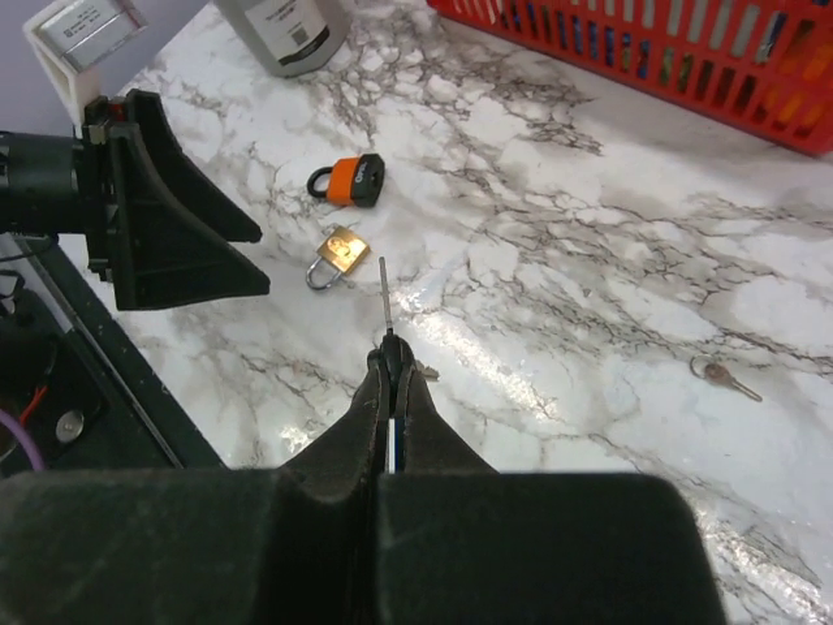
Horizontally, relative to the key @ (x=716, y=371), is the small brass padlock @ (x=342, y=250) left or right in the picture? left
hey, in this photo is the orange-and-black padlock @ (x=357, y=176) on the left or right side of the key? left
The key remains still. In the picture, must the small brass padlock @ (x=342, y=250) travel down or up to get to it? down
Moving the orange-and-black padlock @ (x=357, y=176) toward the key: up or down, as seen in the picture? down
